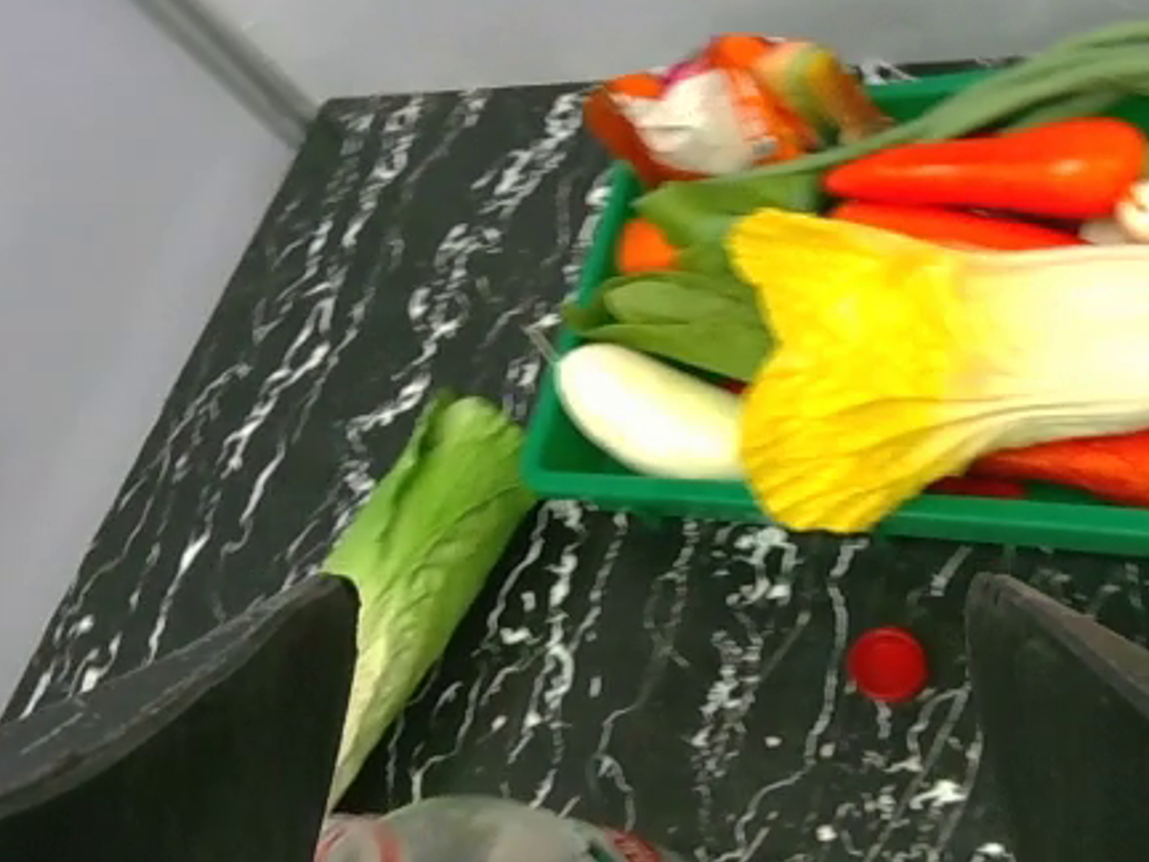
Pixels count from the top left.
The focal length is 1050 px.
Prompt: Using the usual image convention with the origin at the top-left corner, which has a greater row index: the cabbage or the red cap at (889,663)? Answer in JSON.
Response: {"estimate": "the red cap"}

Prompt: If the cabbage and the red cap at (889,663) are sorted by x with reverse=False, which ends up last, the red cap at (889,663) or the cabbage? Answer in JSON.
Response: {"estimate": "the red cap"}

Prompt: If the robot exchanged the positions of the red cap at (889,663) and the cabbage, would the cabbage appear on the right or left of the red cap at (889,663)? Answer in JSON.
Response: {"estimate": "right"}

